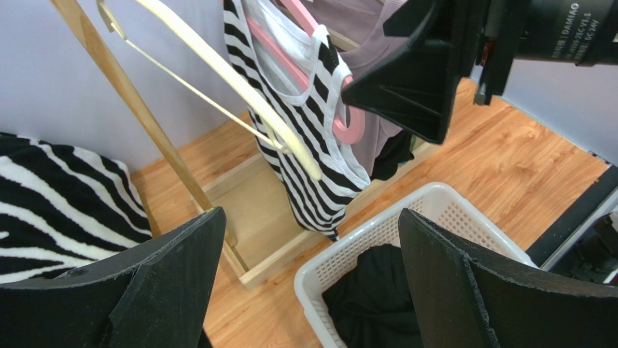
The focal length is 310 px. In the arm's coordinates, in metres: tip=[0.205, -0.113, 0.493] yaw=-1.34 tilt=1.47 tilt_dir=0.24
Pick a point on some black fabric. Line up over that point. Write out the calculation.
Black fabric: pixel (368, 298)
Going straight down, the gripper lands at: (329, 335)
Offset right in the image: about 0.065 m
Offset up in the image: about 0.060 m
Image right, in the arm's axes = (cos(yaw), sin(yaw)) = (cos(-1.34), sin(-1.34)) = (0.229, -0.973)
Image up, in the arm's axes = (-sin(yaw), cos(yaw)) = (0.973, 0.229)
Move = offset right * image right + offset up * image up = 0.065 * (0.229, -0.973) + 0.060 * (0.973, 0.229) = (0.073, -0.050) m
New position = tip + move = (0.205, -0.113) + (0.073, -0.050) = (0.278, -0.163) m
Distance to move = sqrt(0.073^2 + (-0.050)^2) = 0.088 m
Lined up already (within 0.02 m)? 0.088 >= 0.02, so no
